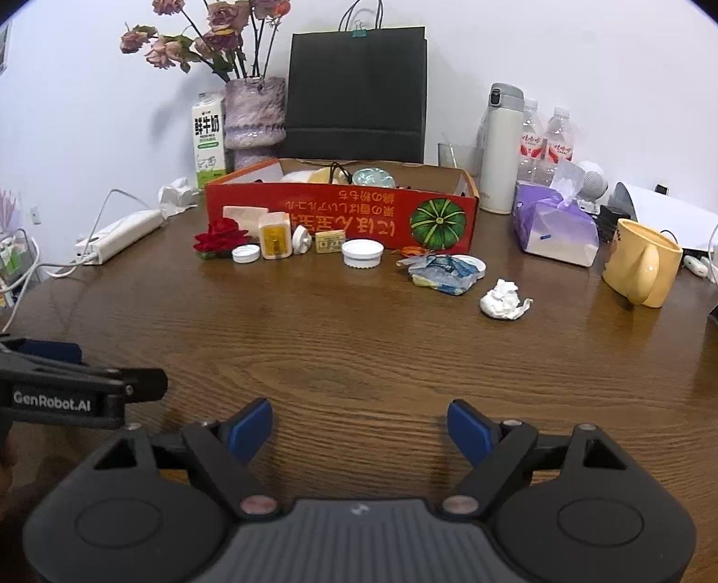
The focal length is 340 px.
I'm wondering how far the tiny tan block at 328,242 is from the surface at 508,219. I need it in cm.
33.3 cm

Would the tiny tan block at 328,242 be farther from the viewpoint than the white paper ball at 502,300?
yes

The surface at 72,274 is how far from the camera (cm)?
34.5 cm

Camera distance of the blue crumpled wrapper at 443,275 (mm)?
303 mm

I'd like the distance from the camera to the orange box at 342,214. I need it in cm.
36.9 cm

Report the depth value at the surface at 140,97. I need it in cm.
70.8 cm

